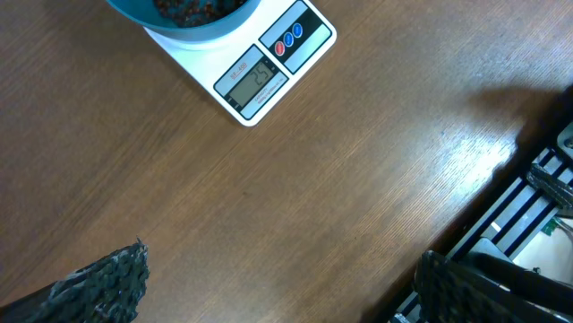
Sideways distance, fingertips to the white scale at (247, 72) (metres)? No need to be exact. 0.04 m left
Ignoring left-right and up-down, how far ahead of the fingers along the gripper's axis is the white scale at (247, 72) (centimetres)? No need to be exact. ~27 cm
